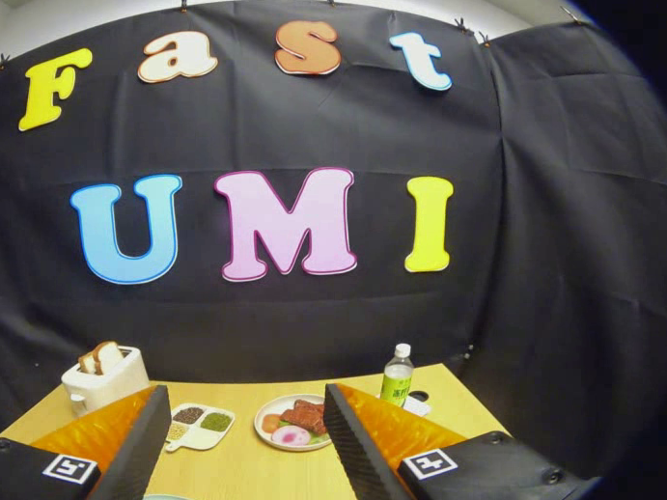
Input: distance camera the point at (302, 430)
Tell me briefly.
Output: Roughly 55 cm.
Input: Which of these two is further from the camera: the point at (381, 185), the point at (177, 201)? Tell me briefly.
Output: Probably the point at (381, 185).
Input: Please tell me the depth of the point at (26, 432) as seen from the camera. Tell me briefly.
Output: 33 cm or so.
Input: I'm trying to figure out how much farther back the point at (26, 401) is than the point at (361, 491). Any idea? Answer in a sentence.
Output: Depth difference is 53 cm.
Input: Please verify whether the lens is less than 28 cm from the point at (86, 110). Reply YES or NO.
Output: NO
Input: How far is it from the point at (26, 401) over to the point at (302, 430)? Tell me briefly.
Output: Best guess: 107 cm.
